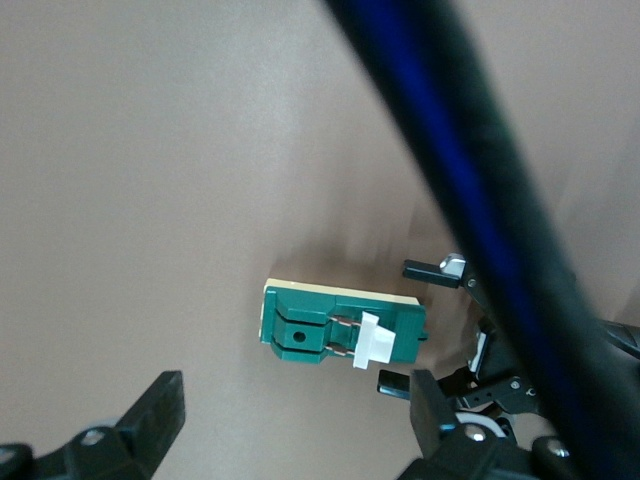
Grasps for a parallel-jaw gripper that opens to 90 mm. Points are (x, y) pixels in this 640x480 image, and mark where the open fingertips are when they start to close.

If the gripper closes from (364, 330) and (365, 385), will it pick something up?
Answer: No

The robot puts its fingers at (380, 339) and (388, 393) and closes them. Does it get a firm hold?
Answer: Yes

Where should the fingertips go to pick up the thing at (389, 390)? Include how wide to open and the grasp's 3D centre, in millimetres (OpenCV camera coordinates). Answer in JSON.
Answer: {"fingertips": [[367, 384], [406, 347]], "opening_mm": 43, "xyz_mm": [49, 95, 293]}

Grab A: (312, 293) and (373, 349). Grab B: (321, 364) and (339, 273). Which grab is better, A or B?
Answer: B

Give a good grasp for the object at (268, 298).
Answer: [[337, 359], [350, 281]]

